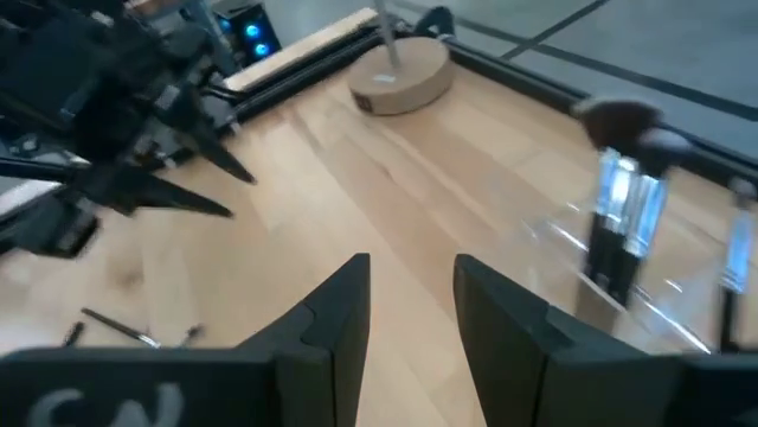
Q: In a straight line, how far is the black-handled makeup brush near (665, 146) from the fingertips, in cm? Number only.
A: 18.2
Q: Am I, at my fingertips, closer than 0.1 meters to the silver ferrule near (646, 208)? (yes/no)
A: No
